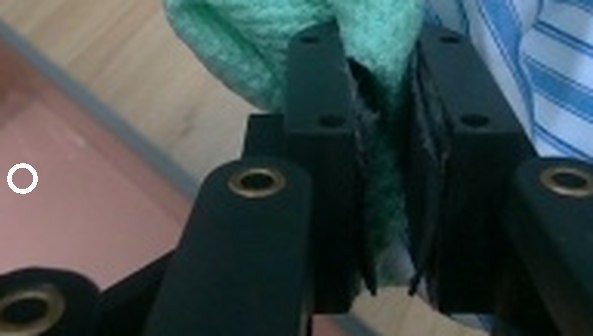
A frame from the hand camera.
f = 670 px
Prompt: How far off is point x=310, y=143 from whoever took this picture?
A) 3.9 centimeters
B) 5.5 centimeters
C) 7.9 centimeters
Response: C

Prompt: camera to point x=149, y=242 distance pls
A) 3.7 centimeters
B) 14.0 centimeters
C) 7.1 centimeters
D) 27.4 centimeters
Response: D

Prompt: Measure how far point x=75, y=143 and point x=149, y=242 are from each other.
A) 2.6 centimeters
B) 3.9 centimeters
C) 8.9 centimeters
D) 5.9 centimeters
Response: D

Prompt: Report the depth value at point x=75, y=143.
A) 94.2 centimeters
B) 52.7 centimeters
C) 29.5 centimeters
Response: C

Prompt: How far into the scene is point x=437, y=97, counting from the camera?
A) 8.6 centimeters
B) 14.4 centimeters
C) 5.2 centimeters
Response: A

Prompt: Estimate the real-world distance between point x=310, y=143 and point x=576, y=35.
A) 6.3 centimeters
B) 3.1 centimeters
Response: A

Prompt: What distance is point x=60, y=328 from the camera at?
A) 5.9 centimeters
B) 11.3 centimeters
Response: A

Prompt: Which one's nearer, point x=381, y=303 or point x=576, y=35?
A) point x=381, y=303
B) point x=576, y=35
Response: B

